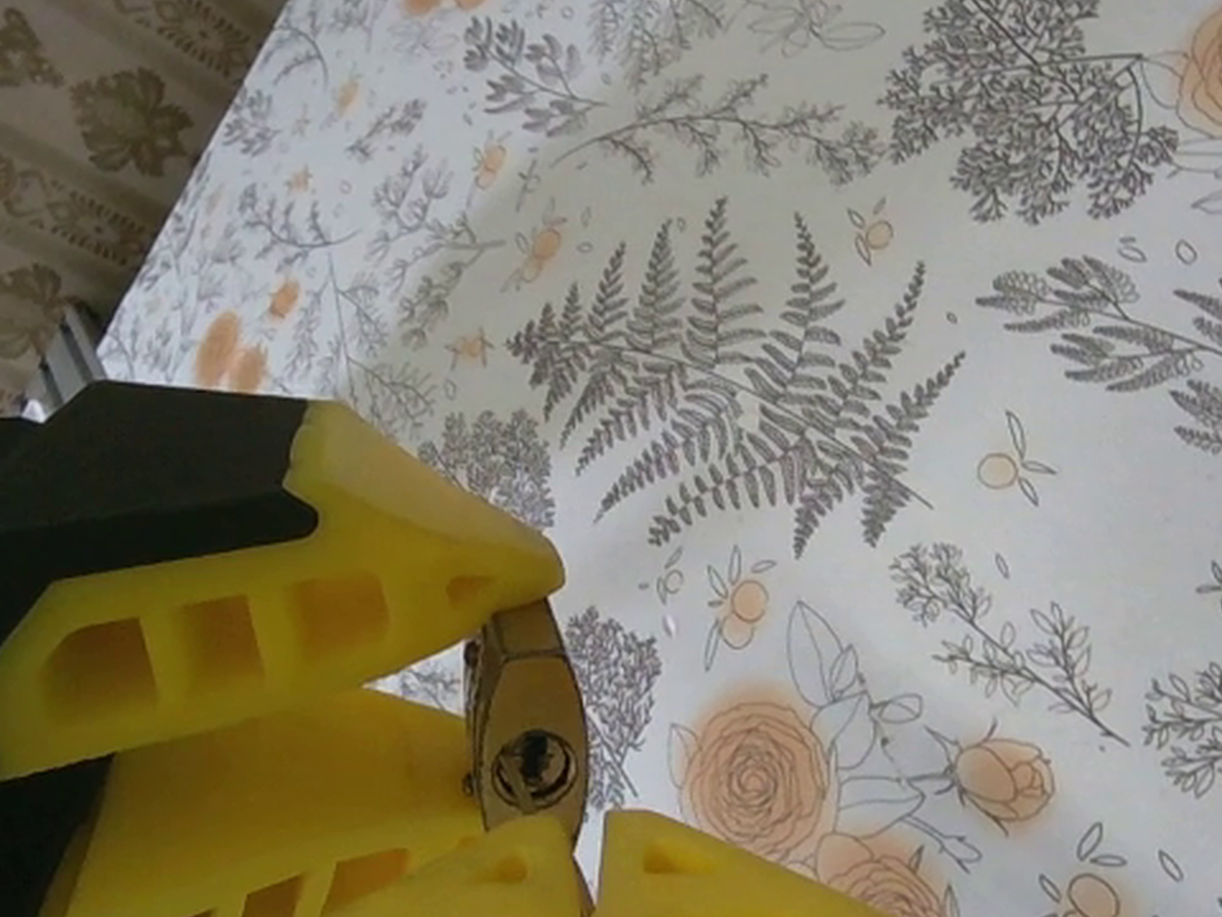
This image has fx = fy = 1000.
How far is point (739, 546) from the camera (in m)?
0.258
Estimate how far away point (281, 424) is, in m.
0.120
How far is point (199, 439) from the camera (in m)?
0.113
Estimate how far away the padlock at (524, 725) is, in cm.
11.7
